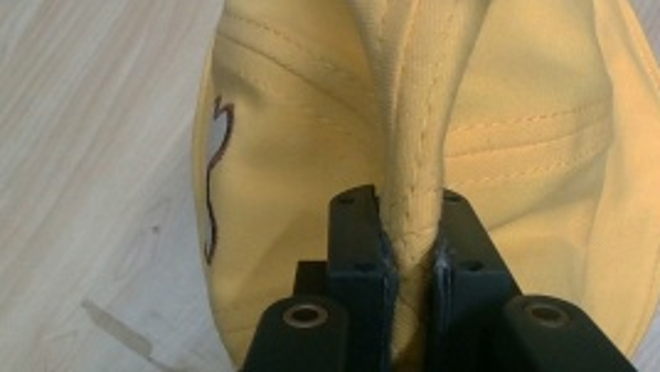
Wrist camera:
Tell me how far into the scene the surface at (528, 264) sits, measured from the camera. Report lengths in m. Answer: Depth: 0.145 m.
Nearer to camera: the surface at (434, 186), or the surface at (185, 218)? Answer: The surface at (434, 186), it seems.
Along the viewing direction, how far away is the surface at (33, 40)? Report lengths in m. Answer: Somewhere near 0.384 m.
